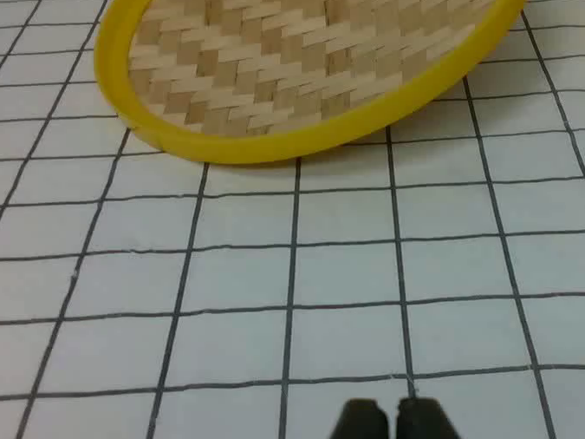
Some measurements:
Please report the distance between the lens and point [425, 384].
The camera is 27.7 cm from point [425, 384].
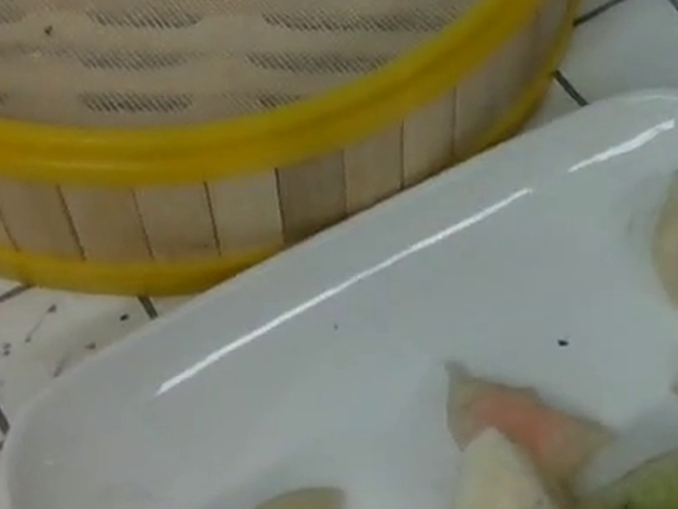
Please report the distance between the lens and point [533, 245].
The camera is 42.5 cm from point [533, 245].
